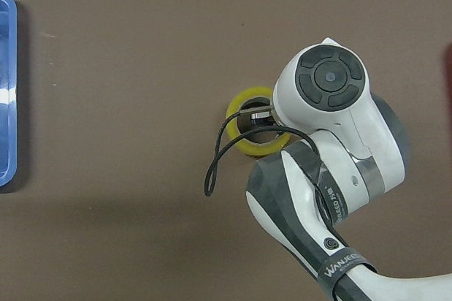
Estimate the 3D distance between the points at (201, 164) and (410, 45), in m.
0.42
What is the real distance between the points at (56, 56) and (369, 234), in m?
0.62
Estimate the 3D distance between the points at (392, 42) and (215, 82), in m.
0.32
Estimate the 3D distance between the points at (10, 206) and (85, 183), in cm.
12.9
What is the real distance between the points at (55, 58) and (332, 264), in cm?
63.6
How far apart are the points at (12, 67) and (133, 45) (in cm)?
20.3
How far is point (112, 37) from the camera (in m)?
0.88
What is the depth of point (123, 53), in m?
0.87
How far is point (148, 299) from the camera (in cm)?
83.0
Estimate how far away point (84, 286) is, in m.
0.84
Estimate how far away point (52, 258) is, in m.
0.84
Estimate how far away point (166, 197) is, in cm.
84.7
